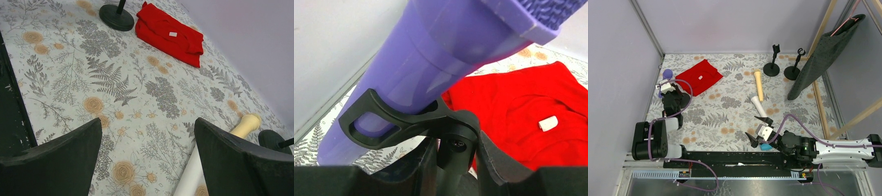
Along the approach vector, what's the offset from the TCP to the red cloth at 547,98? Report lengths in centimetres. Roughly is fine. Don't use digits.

fifteen centimetres

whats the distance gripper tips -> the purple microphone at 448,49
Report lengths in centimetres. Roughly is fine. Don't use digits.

eight centimetres

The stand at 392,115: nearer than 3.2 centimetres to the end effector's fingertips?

no

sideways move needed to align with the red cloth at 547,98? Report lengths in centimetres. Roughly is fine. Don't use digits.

right: fourteen centimetres

